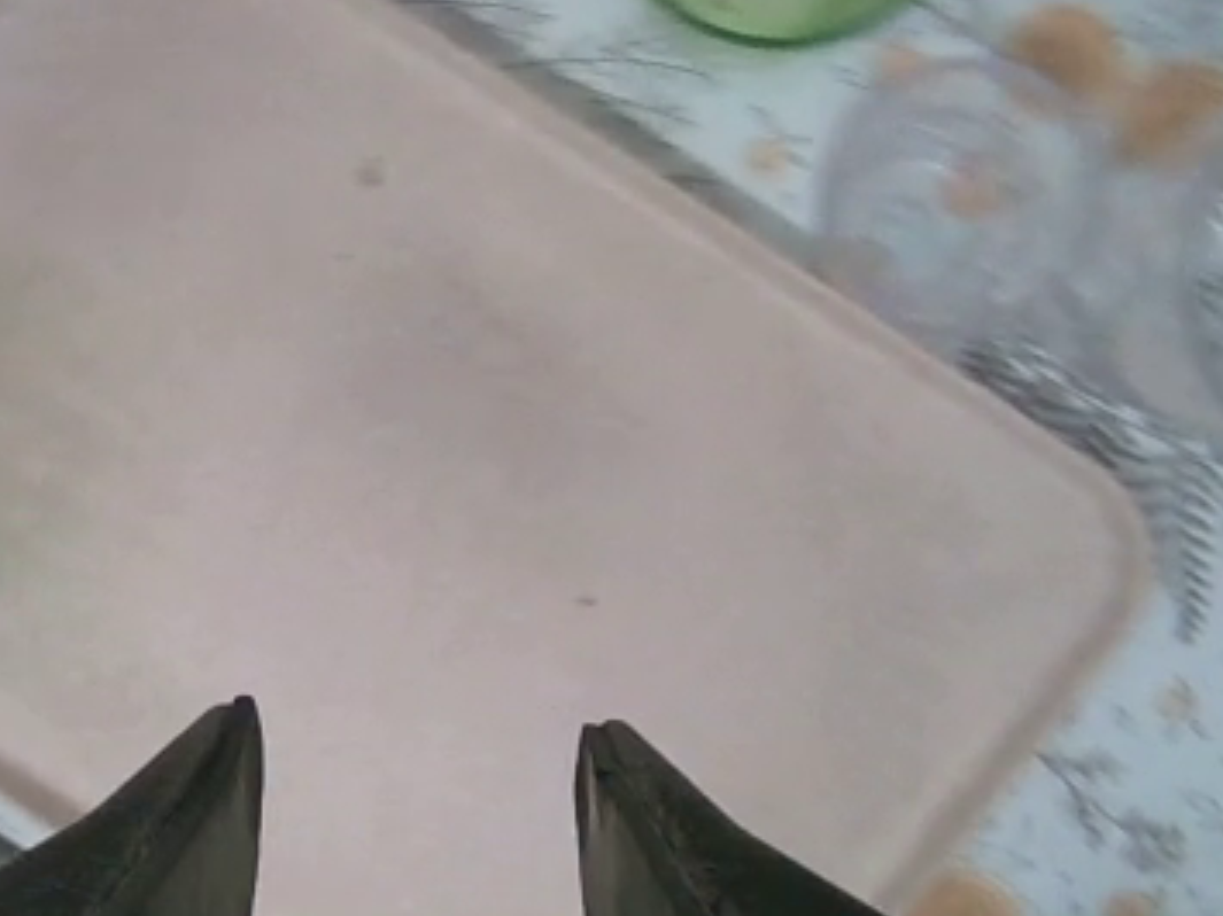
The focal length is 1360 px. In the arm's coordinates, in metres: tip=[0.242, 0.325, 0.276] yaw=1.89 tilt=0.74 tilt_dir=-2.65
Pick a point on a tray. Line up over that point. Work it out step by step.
Tray: pixel (332, 387)
Going straight down, the gripper lands at: (560, 512)
Error right in the picture ≈ -0.069 m
Error up in the picture ≈ 0.037 m
Picture right, in the arm's axes = (cos(yaw), sin(yaw)) = (cos(1.89), sin(1.89)) = (-0.314, 0.949)
Picture up, in the arm's axes = (-sin(yaw), cos(yaw)) = (-0.949, -0.314)
Move = error right × picture right + error up × picture up = -0.069 × (-0.314, 0.949) + 0.037 × (-0.949, -0.314) = (-0.013, -0.077) m
Target = tip + move = (0.242, 0.325) + (-0.013, -0.077) = (0.229, 0.248) m
Length of the move = √((-0.013)² + (-0.077)²) = 0.078 m
Lined up before the move (within 0.02 m)? 0.078 ≥ 0.02, so no
